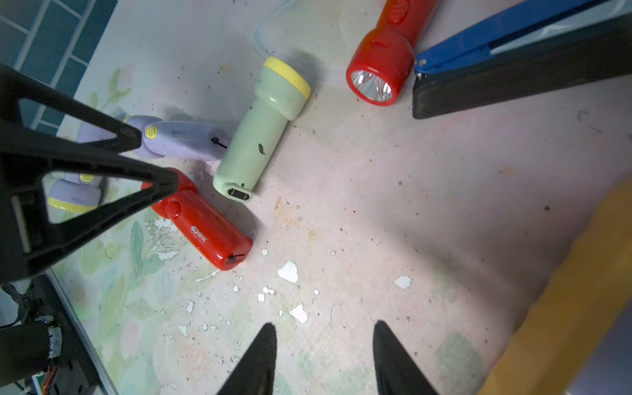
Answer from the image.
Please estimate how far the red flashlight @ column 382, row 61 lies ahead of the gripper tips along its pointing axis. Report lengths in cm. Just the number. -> 11.9
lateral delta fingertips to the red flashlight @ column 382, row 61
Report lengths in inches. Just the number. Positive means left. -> -1.7
